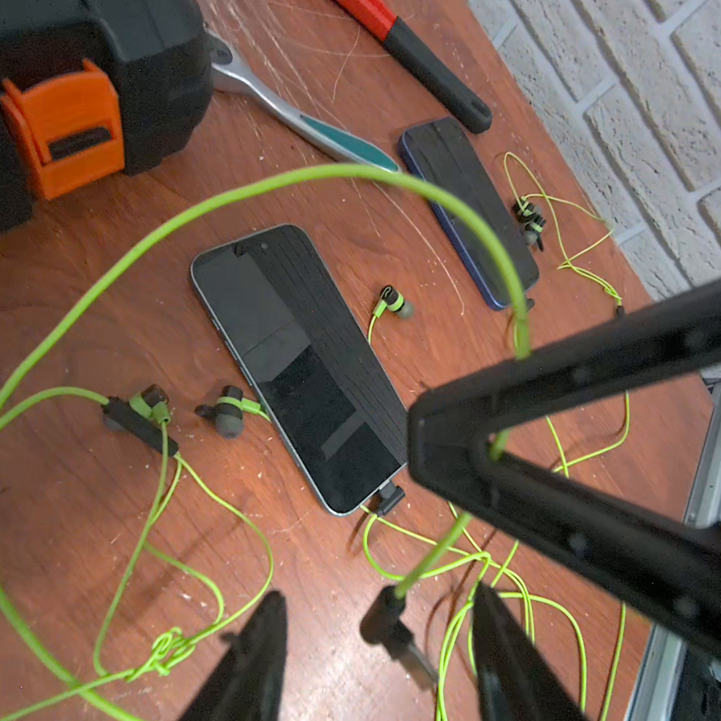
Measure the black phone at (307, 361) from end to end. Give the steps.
True span: about 15.9 cm
Opposite edges: (238, 239), (391, 509)
Apparent span = sqrt((391 - 238)^2 + (509 - 239)^2) = 310 px
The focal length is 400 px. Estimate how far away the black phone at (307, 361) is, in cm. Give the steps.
Depth = focal length * true span / apparent span = 400 * 15.9 / 310 = 20.5 cm
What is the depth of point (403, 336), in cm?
26.3
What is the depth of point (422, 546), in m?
0.232
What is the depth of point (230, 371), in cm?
20.7
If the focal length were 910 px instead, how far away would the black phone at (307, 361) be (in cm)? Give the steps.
Depth = focal length * true span / apparent span = 910 * 15.9 / 310 = 46.7 cm
